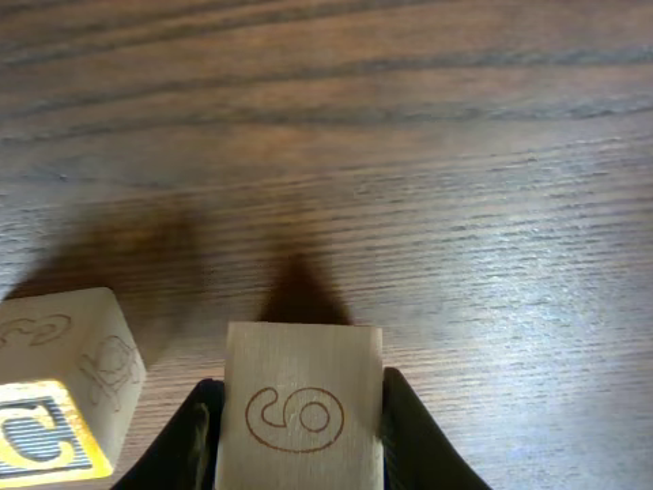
What depth does the camera see the wooden block at (305, 388) at, in inches? Roughly is fine. Tell me briefly.
Somewhere near 3 inches.

camera to point (166, 383) longer than camera to point (192, 173)? Answer yes or no.
Yes

In three-dimensional space, how far apart are the wooden block at (305, 388) and point (128, 293), in inches? Roughly is fine. Tell me briefly.
Just about 2 inches.

please estimate depth for point (72, 76)
(Unit: inches) Roughly is fine. Tell me briefly.
The depth is 3 inches.

Report the depth value at point (113, 180). (Unit: inches) Roughly is fine. Tell me briefly.
Looks like 4 inches.

Find the depth of point (242, 362). (Unit: inches) Roughly is fine. Tell me briefly.
Estimated at 3 inches.

If you measured straight from point (501, 79) to point (113, 180) with a ruler, what would you get, in inches? Roughly is fine. Tell me briefly.
That's roughly 3 inches.

